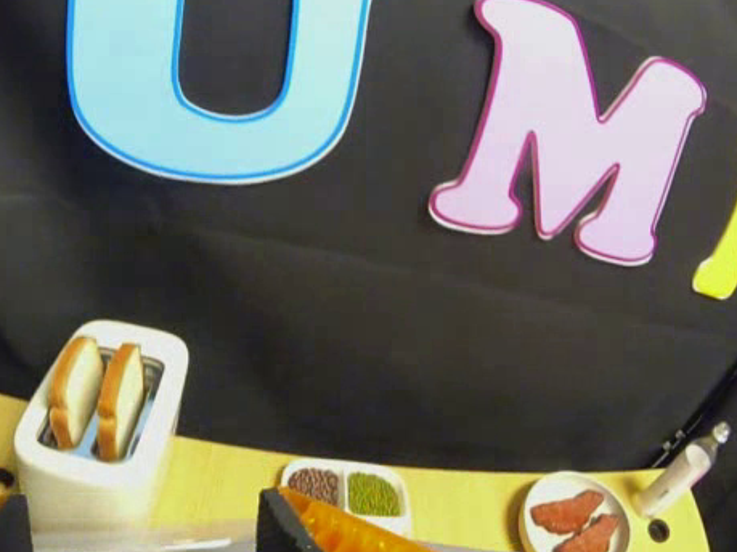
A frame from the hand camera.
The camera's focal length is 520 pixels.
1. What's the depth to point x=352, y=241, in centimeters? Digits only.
54.7
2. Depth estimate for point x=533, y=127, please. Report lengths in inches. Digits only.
20.7
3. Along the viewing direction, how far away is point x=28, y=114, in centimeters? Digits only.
39.9
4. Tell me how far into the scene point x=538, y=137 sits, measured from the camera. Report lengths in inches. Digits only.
21.0
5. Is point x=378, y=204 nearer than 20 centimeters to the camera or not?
no
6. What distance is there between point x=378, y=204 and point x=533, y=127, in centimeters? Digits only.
20.6
